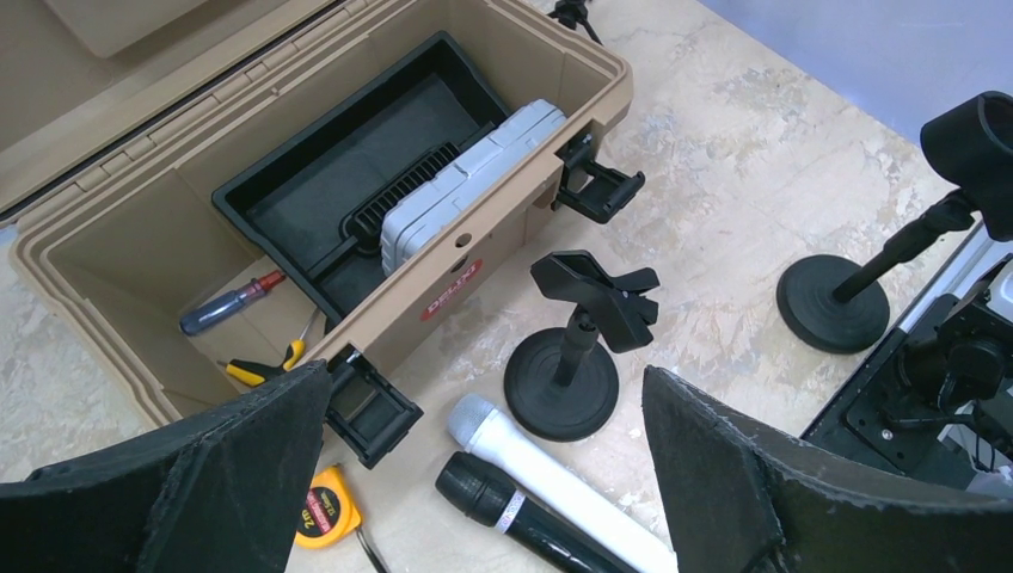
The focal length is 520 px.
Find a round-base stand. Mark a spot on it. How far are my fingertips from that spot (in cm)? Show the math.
Where the fingertips would meet: pixel (486, 375), depth ≈ 14.8 cm
Round-base stand: pixel (560, 412), depth ≈ 47.3 cm
Forward = object depth - fingertip depth = 47.3 - 14.8 = 32.5 cm
Right of the fingertips ≈ 5.1 cm
Down from the fingertips ≈ 8.8 cm
Straight-line distance = √(forward² + right² + down²) = √(32.5² + 5.1² + 8.8²) = 34.1 cm
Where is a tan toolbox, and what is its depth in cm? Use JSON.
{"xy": [128, 250], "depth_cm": 40.9}
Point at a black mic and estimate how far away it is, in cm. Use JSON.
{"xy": [476, 486], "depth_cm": 41.7}
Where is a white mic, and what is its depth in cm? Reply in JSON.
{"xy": [486, 435], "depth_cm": 43.1}
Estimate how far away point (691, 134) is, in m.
0.630
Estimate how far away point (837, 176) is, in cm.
60.8
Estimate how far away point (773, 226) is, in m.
0.578
